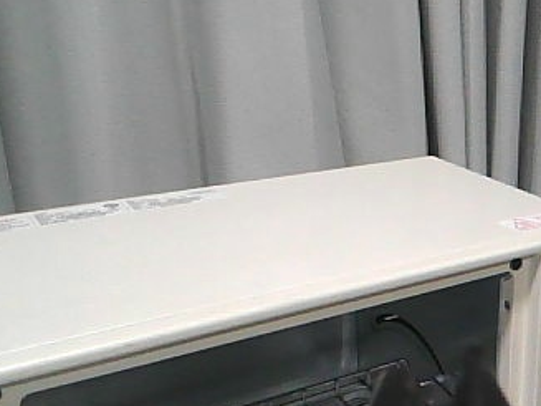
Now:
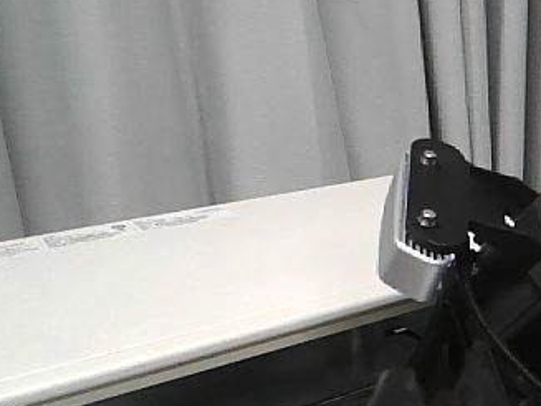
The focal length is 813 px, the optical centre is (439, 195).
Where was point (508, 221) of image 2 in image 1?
moved
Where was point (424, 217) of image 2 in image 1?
moved
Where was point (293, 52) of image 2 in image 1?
[291, 36]
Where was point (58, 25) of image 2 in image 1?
[54, 2]
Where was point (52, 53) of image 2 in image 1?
[47, 30]
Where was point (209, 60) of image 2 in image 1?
[205, 42]
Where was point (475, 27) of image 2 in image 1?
[474, 17]
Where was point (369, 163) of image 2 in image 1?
[364, 150]
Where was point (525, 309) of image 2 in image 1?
moved
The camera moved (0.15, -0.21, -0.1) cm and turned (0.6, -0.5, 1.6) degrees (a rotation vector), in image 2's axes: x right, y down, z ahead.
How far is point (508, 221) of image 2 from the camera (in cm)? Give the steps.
In image 1: it moved, so can't triangulate
Estimated depth ≈ 34.0 cm
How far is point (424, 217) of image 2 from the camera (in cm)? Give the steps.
In image 1: it moved, so can't triangulate
Estimated depth ≈ 30.5 cm
